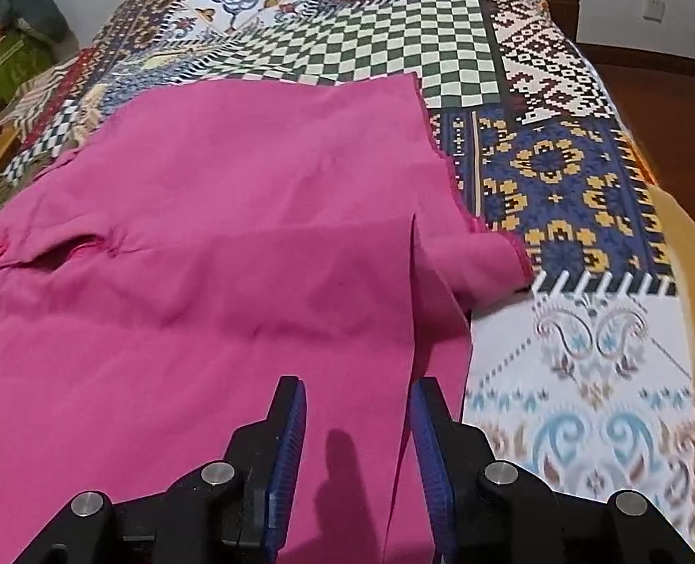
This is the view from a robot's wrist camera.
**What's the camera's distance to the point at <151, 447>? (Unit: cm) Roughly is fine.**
15

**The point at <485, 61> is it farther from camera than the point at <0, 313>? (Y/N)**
Y

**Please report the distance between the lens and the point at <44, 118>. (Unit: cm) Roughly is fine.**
47

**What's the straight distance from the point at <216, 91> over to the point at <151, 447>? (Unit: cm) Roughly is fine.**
26

